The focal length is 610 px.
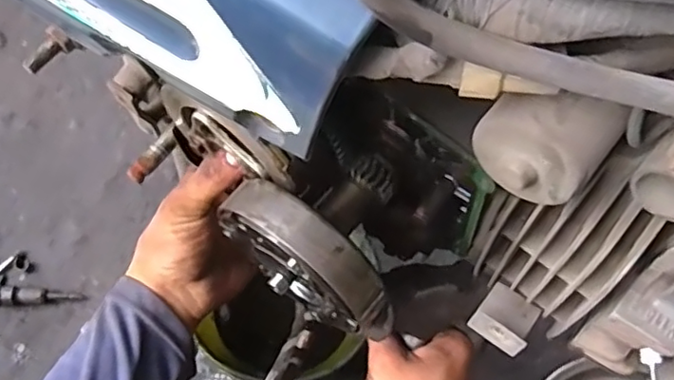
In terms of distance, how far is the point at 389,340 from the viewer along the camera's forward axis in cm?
39.7

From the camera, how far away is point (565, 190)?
256 millimetres

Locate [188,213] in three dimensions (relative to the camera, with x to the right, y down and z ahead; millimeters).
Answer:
(-94, 16, 376)

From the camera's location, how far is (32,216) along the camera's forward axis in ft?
2.155

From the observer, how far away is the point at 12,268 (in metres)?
0.621

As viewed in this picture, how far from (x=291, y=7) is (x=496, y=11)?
2.67 inches

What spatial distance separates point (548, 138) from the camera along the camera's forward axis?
0.243 m

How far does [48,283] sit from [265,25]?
0.518 meters

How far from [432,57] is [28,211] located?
58.2 cm

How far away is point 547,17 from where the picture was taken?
20.4 centimetres

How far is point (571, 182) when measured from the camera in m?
0.251

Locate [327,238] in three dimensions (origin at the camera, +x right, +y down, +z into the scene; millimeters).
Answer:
(-5, 26, 304)

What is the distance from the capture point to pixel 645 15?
0.192 metres

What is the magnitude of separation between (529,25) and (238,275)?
266 mm

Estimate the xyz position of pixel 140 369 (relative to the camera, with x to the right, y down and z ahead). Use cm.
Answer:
(-12.2, 11.1, 35.8)

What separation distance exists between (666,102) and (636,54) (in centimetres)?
2.9

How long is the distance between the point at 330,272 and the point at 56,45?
0.226 metres

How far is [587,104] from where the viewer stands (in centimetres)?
24.7
